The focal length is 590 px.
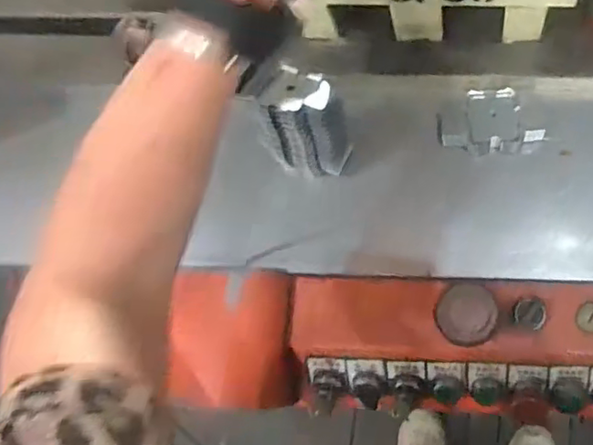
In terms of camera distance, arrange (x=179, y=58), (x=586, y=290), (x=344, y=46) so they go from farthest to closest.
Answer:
(x=344, y=46), (x=586, y=290), (x=179, y=58)

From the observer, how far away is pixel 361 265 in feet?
1.95

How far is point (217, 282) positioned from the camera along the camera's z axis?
581 millimetres

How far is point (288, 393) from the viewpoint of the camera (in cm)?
60.7

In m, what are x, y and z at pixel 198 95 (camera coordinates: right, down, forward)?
(-0.053, -0.073, 0.361)

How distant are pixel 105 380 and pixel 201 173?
0.14 m

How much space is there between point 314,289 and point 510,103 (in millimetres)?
270

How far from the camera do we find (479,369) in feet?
1.81

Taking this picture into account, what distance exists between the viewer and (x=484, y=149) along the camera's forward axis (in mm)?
565

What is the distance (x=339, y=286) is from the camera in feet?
1.95

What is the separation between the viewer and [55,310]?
33.7 cm

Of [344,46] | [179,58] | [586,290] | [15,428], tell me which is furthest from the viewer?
[344,46]

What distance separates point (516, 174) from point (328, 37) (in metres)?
0.24

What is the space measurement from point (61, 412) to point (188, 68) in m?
0.18

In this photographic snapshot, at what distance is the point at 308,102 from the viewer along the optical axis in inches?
20.25

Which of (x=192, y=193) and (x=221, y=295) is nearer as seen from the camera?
(x=192, y=193)

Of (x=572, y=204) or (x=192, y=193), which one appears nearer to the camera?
(x=192, y=193)

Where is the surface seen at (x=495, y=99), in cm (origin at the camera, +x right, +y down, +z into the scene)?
(19.9, -12.5, 56.1)

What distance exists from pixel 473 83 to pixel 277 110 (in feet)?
0.70

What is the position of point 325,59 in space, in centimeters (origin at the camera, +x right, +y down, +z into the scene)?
(3.3, -16.9, 61.6)

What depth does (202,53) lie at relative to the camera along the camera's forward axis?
352mm

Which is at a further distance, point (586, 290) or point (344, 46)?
point (344, 46)

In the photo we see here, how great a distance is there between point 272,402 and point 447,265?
0.21 m
